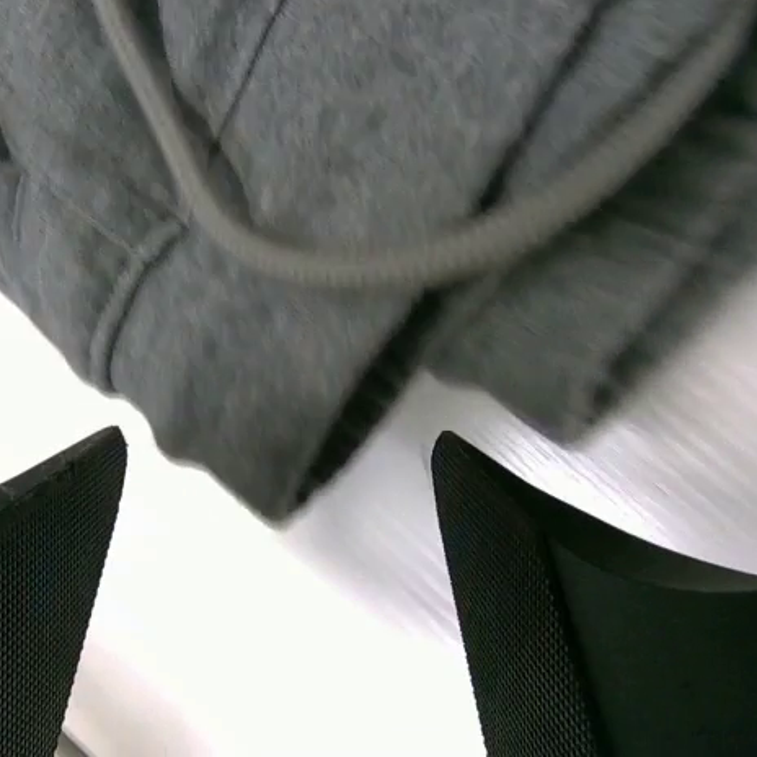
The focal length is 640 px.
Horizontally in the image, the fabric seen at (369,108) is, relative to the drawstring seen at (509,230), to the left.
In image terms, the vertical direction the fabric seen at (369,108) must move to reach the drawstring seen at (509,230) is down.
